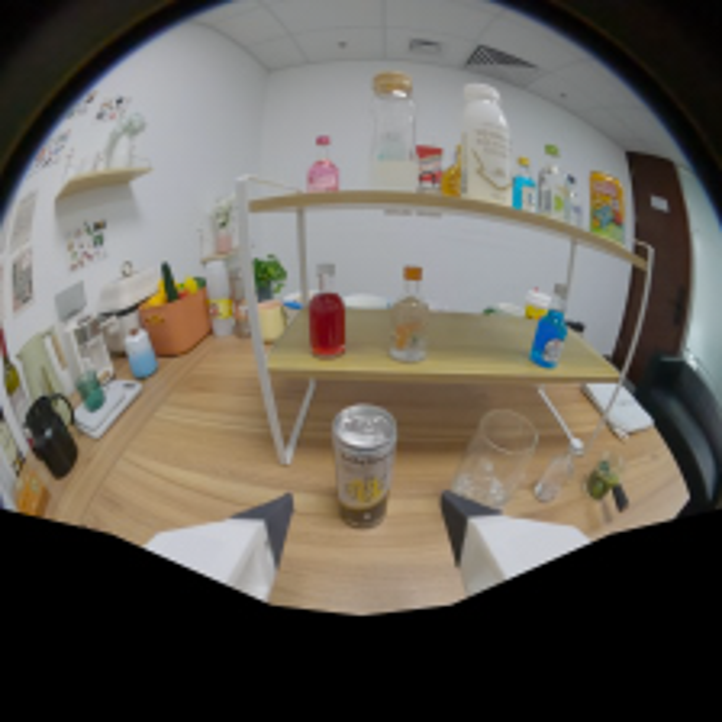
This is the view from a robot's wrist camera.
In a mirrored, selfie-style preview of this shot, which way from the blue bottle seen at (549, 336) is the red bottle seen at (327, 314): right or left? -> right
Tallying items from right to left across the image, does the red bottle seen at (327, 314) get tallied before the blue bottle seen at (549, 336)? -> no
